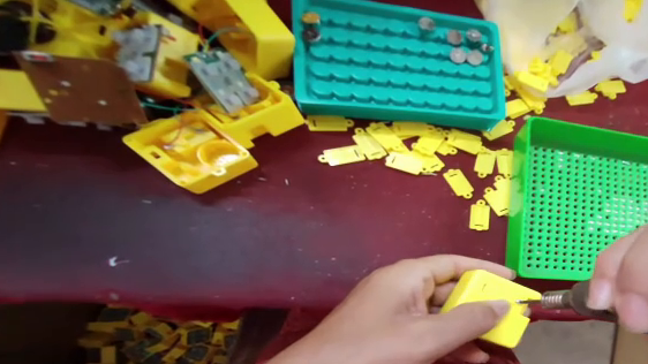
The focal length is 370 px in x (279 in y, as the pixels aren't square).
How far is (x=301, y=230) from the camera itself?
10.37 inches

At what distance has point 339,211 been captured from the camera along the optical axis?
0.876ft

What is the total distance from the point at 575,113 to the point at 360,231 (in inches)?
8.57

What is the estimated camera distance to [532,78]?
0.279 m

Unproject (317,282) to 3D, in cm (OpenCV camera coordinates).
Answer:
(-0.8, 8.2, 24.6)

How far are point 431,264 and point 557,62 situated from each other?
0.256 m

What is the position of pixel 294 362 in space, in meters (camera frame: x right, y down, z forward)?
(-0.015, 0.090, 0.142)

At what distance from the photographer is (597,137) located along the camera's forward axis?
0.760 ft

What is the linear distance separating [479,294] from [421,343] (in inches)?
2.14

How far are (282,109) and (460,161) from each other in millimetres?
116

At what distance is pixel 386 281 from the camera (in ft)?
0.541

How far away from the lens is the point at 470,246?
24.5 centimetres

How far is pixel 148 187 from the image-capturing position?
28.6 centimetres

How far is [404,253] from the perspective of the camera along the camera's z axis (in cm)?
24.8

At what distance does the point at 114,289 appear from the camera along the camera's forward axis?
0.263 meters

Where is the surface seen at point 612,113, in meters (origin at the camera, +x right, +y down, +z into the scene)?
(0.233, -0.087, 0.284)
